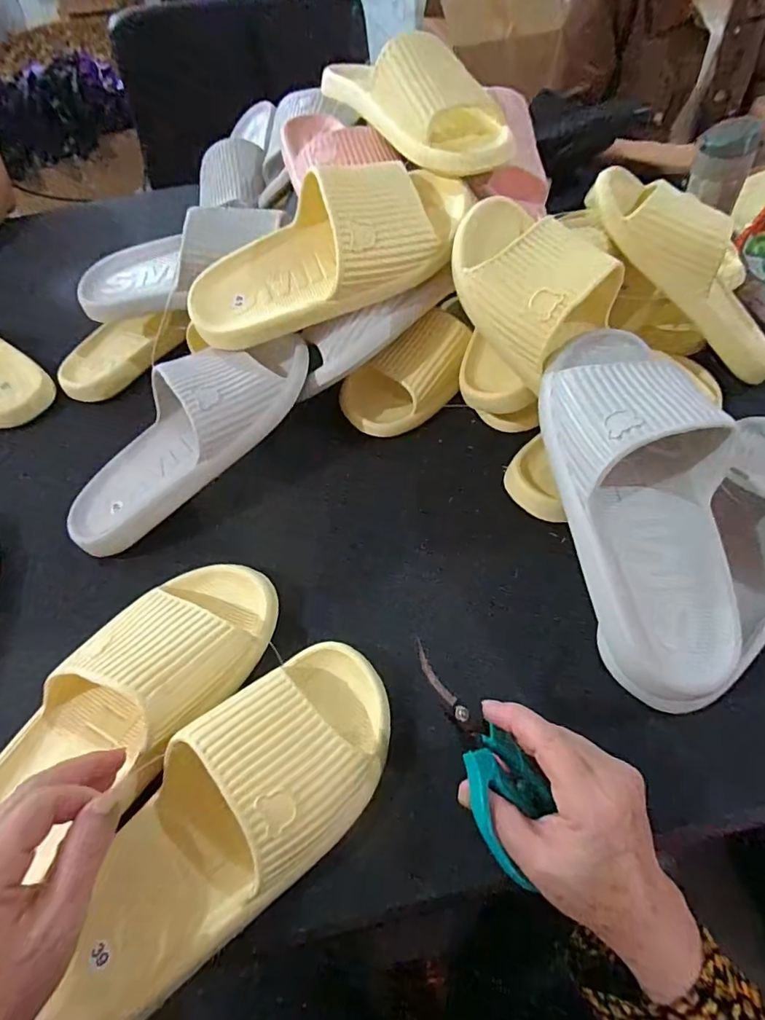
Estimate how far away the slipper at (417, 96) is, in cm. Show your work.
Opposite edges: (333, 64), (475, 176)
Actual size across the view ≈ 17.2 cm
Size in pixels = sqrt((475 - 333)^2 + (176 - 64)^2) = 181 px
Focal length ≈ 520 px
Distance = focal length * actual size / size in pixels = 520 * 17.2 / 181 = 49.4 cm
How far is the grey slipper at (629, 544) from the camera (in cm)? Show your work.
Opposite edges: (607, 329), (706, 706)
Actual size across the view ≈ 27.1 cm
Size in pixels = sqrt((706 - 607)^2 + (706 - 329)^2) = 390 px
Distance = focal length * actual size / size in pixels = 520 * 27.1 / 390 = 36.1 cm
